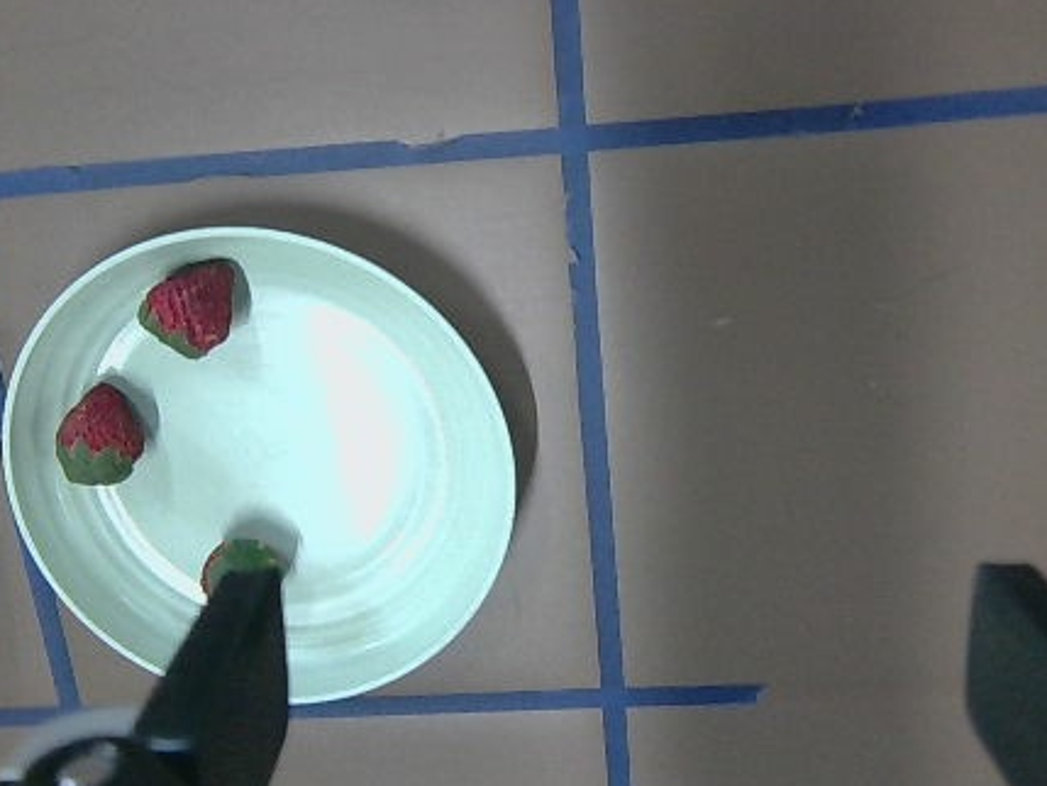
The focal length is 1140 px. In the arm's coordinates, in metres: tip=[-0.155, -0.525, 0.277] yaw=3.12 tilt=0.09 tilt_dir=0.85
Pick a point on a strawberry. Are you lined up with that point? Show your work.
Strawberry: pixel (96, 435)
Spot straight below the gripper: (628, 229)
Offset right in the picture ≈ -0.197 m
Offset up in the picture ≈ -0.072 m
Picture right, in the arm's axes = (cos(yaw), sin(yaw)) = (cos(3.12), sin(3.12)) = (-1.000, 0.022)
Picture up, in the arm's axes = (-sin(yaw), cos(yaw)) = (-0.022, -1.000)
Move = offset right × picture right + offset up × picture up = -0.197 × (-1.000, 0.022) + (-0.072) × (-0.022, -1.000) = (0.199, 0.068) m
New position = tip + move = (-0.155, -0.525) + (0.199, 0.068) = (0.044, -0.457) m
Length of the move = √(0.199² + 0.068²) = 0.210 m
Lined up (within 0.02 m)? 0.210 ≥ 0.02, so no
